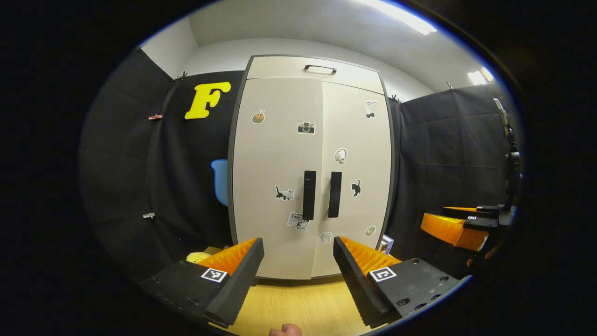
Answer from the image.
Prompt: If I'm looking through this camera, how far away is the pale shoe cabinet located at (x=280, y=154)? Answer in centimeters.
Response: About 36.4 centimeters

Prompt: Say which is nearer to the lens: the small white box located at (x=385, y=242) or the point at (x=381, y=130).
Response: The point at (x=381, y=130)

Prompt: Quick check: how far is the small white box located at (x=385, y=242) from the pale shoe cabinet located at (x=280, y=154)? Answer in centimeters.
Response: About 58.8 centimeters

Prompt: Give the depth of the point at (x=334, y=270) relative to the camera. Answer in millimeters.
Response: About 396 millimeters

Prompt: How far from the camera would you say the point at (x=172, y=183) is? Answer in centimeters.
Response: About 69.6 centimeters

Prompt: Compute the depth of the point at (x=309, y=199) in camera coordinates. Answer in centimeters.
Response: About 34.0 centimeters

